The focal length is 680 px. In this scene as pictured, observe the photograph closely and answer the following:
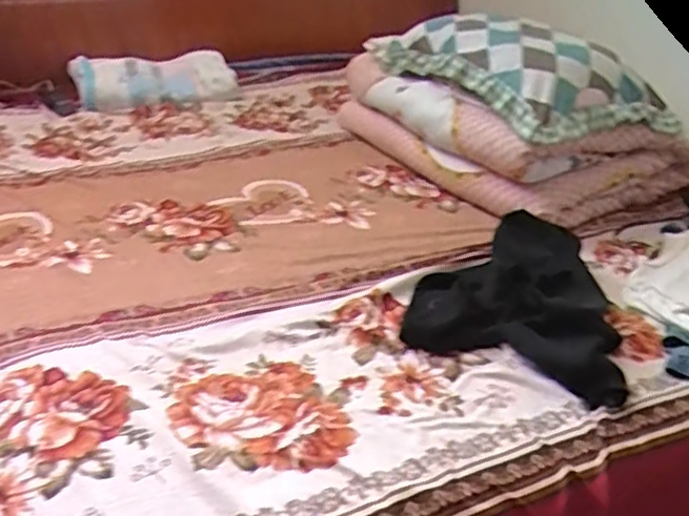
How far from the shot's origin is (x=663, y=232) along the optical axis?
145.9 cm

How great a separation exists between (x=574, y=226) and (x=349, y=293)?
573 mm

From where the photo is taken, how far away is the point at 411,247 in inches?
57.55

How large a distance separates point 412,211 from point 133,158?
85.1 cm

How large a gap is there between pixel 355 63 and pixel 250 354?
1.280 meters

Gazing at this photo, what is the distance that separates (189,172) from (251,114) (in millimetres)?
473

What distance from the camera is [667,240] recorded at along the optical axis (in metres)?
1.433

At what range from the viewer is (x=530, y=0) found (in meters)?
1.719

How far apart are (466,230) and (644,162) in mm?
469

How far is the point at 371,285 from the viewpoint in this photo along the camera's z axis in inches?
50.94

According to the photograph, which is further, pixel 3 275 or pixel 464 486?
pixel 3 275

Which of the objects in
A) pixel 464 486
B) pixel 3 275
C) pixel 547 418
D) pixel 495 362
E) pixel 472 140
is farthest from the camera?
pixel 472 140

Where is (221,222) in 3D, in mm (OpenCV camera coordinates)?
(-285, -83, 1568)

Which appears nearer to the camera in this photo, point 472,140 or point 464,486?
point 464,486

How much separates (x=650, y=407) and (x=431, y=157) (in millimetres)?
898

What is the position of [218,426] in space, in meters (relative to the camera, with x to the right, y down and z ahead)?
(-0.180, 0.240, 0.966)

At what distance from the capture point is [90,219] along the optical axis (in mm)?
1516

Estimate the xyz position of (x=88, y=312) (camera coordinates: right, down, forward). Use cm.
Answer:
(-44.2, 9.4, 116.8)

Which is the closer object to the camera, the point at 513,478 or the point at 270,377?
the point at 513,478

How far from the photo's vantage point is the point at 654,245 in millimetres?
1431

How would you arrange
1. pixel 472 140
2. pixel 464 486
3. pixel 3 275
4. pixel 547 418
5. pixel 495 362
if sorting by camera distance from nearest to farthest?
pixel 464 486, pixel 547 418, pixel 495 362, pixel 3 275, pixel 472 140

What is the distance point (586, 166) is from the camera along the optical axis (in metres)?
1.537

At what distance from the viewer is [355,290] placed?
4.166ft
